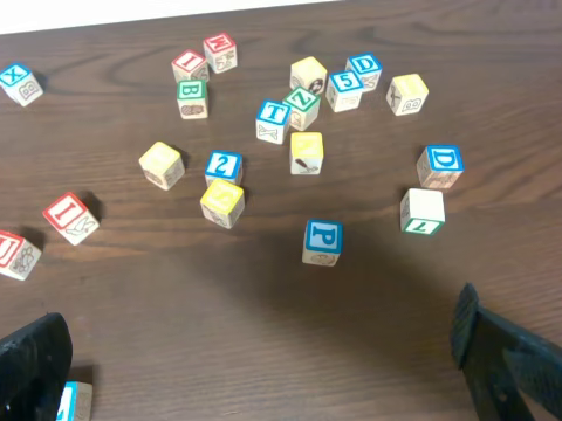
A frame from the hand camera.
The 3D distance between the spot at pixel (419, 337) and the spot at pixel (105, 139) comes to 363 mm.
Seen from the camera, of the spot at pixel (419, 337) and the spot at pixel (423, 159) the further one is the spot at pixel (423, 159).
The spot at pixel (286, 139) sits 411 mm from the camera.
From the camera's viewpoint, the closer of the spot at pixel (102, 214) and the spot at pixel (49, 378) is the spot at pixel (49, 378).
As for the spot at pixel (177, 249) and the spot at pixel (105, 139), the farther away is the spot at pixel (105, 139).
